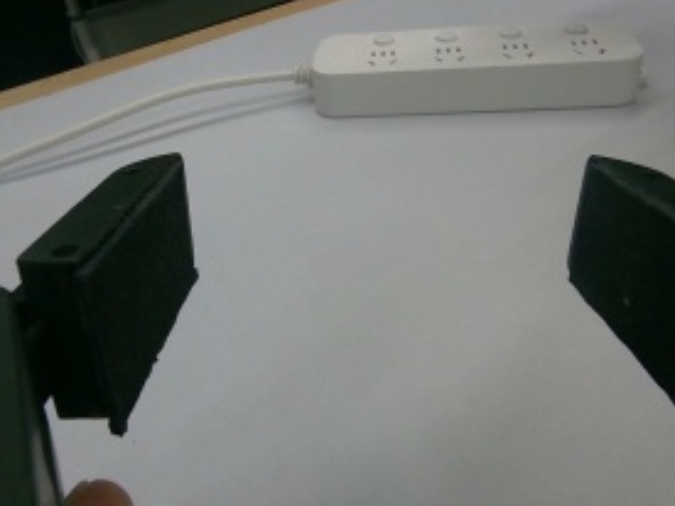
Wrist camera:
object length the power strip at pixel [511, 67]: 7.6 inches
